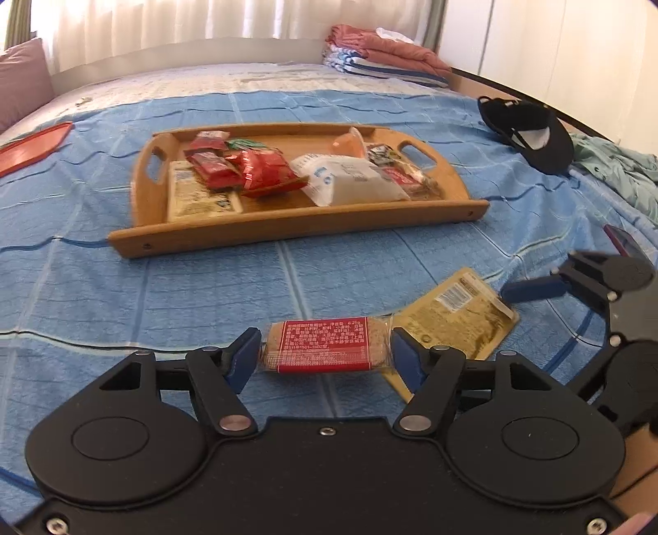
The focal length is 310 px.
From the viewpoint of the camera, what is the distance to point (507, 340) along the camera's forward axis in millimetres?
191

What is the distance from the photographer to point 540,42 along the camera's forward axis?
76.7 centimetres

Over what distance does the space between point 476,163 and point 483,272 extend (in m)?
0.30

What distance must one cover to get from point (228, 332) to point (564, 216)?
49.0 cm

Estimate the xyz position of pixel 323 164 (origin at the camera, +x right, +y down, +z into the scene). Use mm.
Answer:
(-5, -90, 284)

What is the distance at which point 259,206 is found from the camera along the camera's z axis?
0.889 ft

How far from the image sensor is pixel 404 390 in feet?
0.52

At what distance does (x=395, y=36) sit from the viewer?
4.280 ft

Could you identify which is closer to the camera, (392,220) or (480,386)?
(480,386)

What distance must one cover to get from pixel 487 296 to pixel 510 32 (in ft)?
4.49

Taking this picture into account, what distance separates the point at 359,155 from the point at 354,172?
7.8 cm

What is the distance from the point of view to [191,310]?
18.2 cm

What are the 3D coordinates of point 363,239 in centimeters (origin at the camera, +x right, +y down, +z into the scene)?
(3.1, -1.7, 26.5)

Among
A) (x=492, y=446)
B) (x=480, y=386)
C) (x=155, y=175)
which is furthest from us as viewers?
(x=155, y=175)

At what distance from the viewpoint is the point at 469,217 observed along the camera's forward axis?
31.5 centimetres

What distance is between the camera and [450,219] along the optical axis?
1.003 ft

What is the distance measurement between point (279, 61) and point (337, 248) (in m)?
1.53

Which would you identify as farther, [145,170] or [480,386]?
[145,170]

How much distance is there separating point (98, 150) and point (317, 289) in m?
0.42

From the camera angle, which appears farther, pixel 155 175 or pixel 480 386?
pixel 155 175

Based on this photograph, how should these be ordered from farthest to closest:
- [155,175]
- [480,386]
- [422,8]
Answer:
[422,8] → [155,175] → [480,386]

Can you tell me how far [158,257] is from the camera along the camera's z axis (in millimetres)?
213

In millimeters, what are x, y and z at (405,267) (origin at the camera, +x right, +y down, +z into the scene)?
(62, 6, 242)
